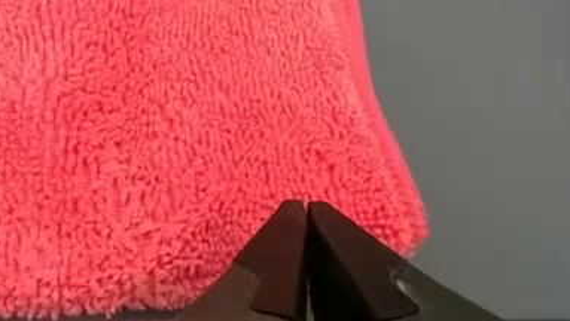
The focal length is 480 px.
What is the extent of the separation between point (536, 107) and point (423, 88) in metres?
0.04

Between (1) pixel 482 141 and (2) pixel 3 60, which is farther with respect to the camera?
(1) pixel 482 141

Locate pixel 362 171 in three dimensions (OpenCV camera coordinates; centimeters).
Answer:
(1.9, 0.3, 12.3)

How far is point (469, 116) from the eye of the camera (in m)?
0.15

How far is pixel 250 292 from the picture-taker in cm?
6.6

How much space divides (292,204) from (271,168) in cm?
1.6

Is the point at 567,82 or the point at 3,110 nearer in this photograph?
the point at 3,110

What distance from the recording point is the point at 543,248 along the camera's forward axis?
150 millimetres

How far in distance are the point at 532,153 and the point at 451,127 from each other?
31mm

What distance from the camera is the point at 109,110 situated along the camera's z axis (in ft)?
0.37

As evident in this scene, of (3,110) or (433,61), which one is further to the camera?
(433,61)

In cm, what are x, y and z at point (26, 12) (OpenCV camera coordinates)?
(-6.3, -3.6, 11.2)

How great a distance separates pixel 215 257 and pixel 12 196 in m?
0.05

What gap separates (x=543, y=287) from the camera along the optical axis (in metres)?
0.15

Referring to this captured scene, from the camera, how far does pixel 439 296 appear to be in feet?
0.22

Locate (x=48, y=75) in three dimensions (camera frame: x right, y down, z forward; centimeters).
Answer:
(-5.6, -2.0, 11.0)

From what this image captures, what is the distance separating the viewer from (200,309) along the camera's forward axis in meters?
0.06

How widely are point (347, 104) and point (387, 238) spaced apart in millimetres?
36

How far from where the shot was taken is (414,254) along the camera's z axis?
13.3 cm

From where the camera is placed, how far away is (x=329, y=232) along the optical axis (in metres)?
0.09

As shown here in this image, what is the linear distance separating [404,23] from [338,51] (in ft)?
0.11
